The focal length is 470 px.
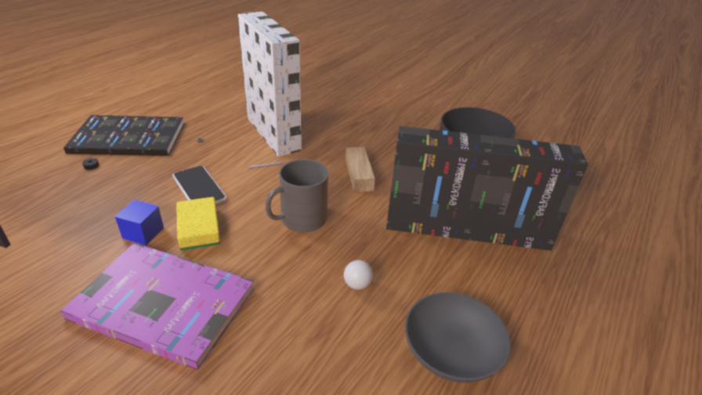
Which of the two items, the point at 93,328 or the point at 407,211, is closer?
the point at 93,328

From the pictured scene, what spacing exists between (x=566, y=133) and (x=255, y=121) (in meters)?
0.821

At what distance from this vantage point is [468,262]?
857mm

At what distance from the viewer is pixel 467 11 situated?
2.127m

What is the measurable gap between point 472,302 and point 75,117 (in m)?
1.073

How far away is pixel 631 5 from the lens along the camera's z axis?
7.736ft

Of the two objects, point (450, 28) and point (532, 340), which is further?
point (450, 28)

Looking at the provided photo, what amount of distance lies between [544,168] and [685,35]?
176.1 cm

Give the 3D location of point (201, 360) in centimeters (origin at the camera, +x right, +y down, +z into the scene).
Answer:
(-21.2, 23.1, 66.9)

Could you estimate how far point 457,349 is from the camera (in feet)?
2.306

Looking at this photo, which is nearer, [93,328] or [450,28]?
[93,328]

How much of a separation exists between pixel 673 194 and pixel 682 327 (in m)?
0.412

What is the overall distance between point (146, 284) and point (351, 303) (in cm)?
33.0

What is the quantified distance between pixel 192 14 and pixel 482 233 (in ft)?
5.145

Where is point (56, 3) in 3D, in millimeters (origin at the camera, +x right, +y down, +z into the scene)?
(-1206, -793, 1922)

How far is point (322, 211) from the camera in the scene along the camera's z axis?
89.1 cm

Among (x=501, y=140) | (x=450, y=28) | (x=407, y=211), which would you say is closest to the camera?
(x=501, y=140)

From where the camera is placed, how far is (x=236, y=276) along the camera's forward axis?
0.776 meters

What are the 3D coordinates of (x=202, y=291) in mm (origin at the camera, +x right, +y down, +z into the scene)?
(-236, 149, 748)

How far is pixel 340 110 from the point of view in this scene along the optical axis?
130.4 centimetres

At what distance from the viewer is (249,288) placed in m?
0.769

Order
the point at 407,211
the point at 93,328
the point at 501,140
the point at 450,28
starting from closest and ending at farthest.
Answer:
the point at 93,328
the point at 501,140
the point at 407,211
the point at 450,28

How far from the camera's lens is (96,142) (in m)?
1.081
